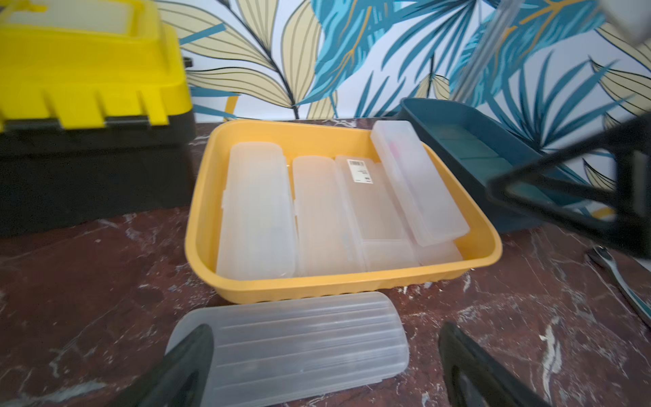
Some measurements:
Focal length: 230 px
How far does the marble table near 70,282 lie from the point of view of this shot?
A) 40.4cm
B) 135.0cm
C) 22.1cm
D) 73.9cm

C) 22.1cm

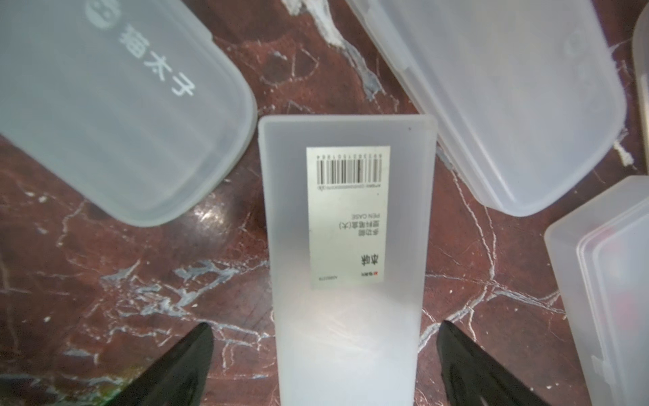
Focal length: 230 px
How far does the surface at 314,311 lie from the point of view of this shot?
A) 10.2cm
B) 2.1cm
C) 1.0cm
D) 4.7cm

A) 10.2cm

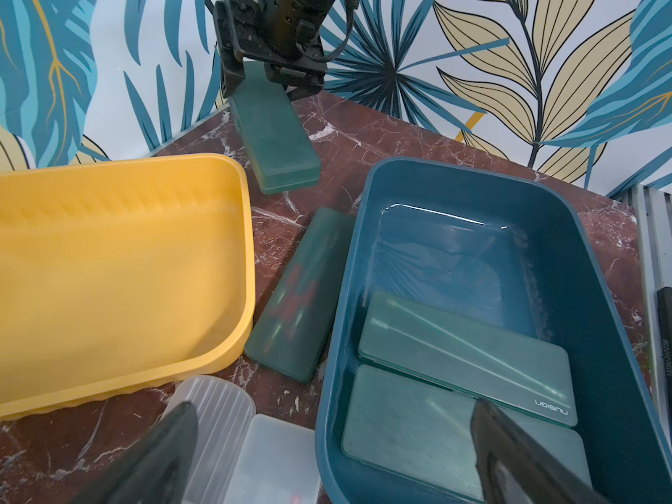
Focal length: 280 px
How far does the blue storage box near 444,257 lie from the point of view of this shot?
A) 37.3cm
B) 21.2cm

A) 37.3cm

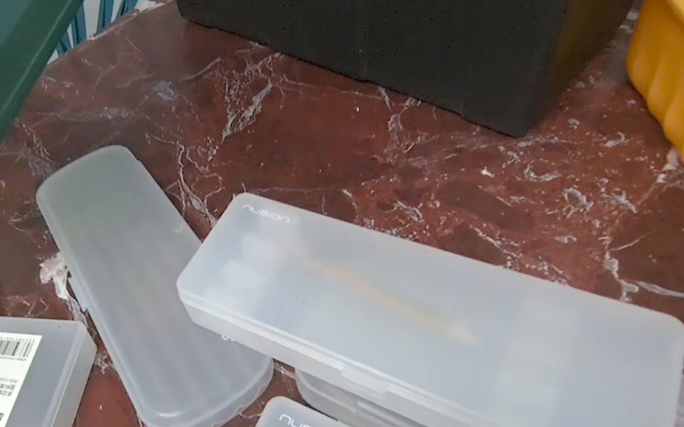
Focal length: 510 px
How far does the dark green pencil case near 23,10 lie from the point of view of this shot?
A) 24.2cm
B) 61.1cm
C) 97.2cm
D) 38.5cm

A) 24.2cm

